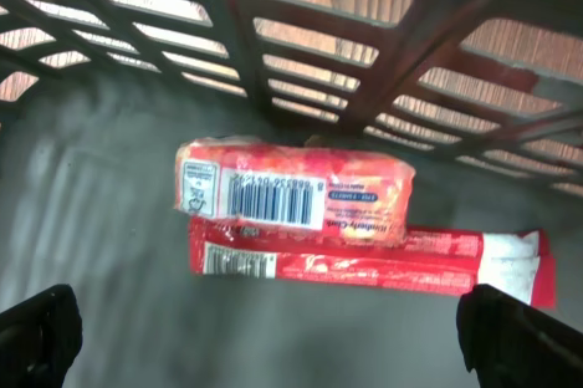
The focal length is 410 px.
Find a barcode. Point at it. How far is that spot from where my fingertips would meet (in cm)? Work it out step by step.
Where the fingertips would meet: pixel (271, 308), depth ≈ 9.5 cm
Barcode: pixel (226, 261), depth ≈ 17.6 cm
Forward = object depth - fingertip depth = 17.6 - 9.5 = 8.1 cm
Right of the fingertips ≈ -2.0 cm
Down from the fingertips ≈ 0.8 cm
Distance = sqrt(forward^2 + right^2 + down^2) = sqrt(8.1^2 + (-2.0)^2 + 0.8^2) = 8.4 cm
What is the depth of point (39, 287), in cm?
19.0
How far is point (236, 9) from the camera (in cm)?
8.3
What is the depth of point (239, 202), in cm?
12.6
